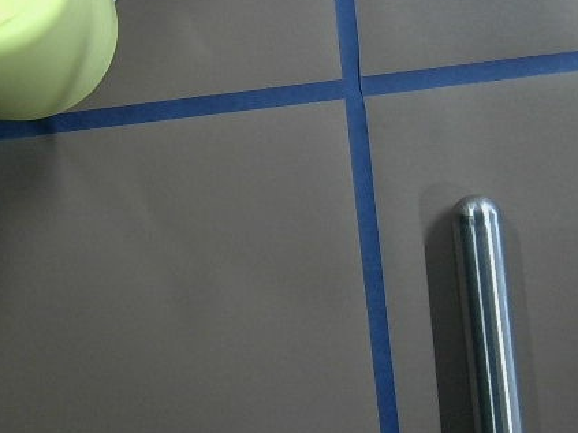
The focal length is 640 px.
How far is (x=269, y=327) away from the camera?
0.33 metres

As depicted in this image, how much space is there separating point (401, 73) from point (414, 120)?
0.03 meters

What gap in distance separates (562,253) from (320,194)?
12.5cm

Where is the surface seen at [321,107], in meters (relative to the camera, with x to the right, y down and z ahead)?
(0.016, -0.055, 0.317)

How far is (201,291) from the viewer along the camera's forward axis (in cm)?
32.9

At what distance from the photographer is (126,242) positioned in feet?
1.07

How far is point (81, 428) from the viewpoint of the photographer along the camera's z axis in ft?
1.11

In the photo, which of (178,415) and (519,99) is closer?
(519,99)

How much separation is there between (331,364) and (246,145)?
4.75 inches

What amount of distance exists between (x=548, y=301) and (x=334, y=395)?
11.9cm

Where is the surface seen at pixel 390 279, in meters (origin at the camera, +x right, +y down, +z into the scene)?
(0.051, 0.032, 0.326)

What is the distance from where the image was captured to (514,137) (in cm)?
31.7

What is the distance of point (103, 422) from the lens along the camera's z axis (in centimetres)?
33.7

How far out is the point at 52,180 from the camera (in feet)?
1.06

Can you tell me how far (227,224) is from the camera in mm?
325

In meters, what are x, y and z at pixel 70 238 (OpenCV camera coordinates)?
(-0.113, 0.011, 0.327)

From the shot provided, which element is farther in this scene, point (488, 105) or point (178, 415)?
point (178, 415)

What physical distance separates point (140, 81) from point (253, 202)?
8.4 cm

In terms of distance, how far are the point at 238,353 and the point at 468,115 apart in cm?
16.8

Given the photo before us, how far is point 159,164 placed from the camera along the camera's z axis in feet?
1.06
